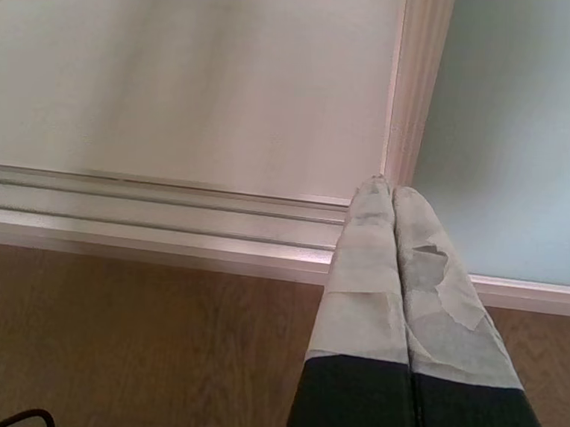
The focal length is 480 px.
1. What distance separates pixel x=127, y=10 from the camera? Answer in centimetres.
88.9 cm.
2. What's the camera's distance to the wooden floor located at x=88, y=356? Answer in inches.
27.9 in.
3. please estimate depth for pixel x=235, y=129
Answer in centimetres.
75.9 cm.
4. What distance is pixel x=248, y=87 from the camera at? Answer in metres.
0.791 m.
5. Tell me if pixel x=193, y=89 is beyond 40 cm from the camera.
Yes.
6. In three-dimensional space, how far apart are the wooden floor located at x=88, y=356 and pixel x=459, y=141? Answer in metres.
0.596 m.
